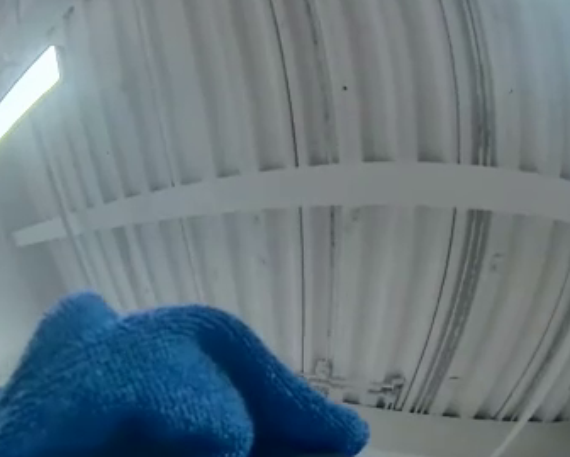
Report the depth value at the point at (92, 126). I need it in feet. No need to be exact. Close to 5 ft.
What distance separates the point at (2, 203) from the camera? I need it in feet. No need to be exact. The point at (2, 203) sits about 6 ft away.
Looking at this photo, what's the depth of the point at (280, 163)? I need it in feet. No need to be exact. The depth is 5 ft.
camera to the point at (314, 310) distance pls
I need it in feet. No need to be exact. About 5 ft.
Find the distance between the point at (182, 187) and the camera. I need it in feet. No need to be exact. Maybe 4 ft.
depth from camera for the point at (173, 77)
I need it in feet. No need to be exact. It's 5 ft away.
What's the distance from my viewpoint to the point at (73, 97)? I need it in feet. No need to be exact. Maybe 5 ft.
